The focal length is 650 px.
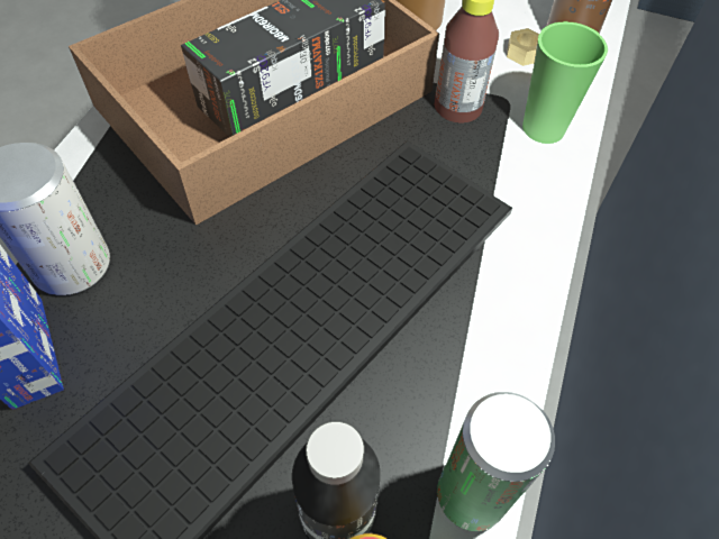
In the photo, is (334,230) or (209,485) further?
(334,230)

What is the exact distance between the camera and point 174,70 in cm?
72.3

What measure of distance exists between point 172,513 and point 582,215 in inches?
17.54

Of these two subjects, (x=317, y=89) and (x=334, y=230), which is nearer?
(x=334, y=230)

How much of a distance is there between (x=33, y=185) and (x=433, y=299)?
0.324 meters

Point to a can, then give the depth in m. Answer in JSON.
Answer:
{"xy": [39, 217], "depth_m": 0.483}

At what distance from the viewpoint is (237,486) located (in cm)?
46.6

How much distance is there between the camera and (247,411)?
1.622 feet

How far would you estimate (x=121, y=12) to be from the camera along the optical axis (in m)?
1.997

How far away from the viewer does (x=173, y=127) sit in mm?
677

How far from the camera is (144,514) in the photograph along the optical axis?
1.485 ft

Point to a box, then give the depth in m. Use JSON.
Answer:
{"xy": [281, 57], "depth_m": 0.617}

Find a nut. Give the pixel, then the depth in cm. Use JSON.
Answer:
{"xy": [522, 46], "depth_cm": 73.6}

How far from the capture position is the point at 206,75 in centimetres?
61.0

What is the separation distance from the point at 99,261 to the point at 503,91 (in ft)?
1.497

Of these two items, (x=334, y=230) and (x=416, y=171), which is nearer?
(x=334, y=230)

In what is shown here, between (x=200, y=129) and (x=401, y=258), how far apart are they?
0.857ft

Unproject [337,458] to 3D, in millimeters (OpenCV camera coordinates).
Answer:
(-11, 100, 345)

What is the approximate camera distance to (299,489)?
373 mm

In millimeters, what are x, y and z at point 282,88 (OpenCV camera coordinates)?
(-75, -178, 643)
